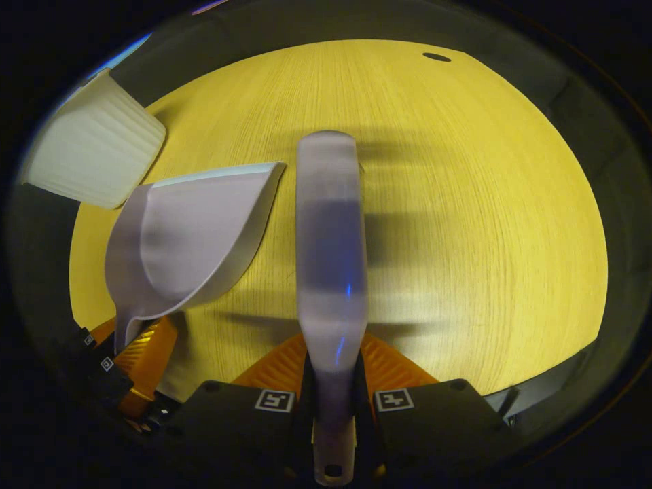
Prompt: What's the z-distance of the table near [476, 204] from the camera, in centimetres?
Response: 14 centimetres.

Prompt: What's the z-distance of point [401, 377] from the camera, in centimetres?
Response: 8 centimetres.

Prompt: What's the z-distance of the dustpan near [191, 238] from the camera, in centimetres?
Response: 18 centimetres.

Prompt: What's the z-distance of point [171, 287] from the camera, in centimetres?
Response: 17 centimetres.

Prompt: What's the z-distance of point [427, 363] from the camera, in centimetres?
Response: 13 centimetres.

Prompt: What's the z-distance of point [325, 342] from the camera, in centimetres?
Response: 9 centimetres.

